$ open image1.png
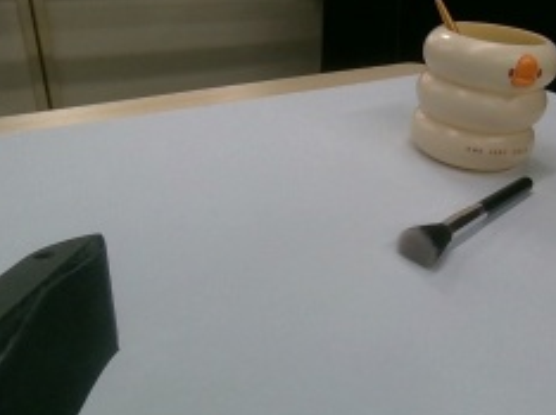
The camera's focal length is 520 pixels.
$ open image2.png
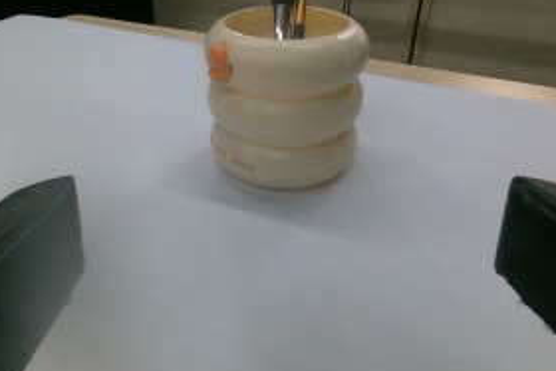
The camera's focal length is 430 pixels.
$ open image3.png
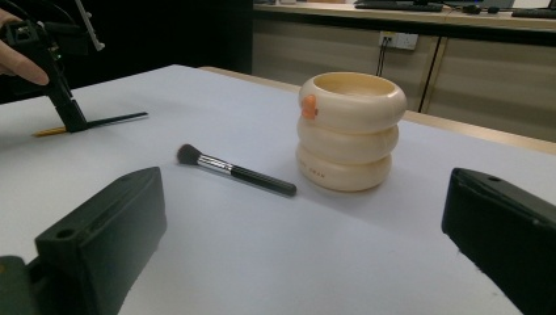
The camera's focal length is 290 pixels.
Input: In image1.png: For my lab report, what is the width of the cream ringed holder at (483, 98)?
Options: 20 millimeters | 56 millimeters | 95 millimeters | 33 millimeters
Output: 95 millimeters
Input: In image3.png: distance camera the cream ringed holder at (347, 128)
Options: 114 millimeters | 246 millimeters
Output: 246 millimeters
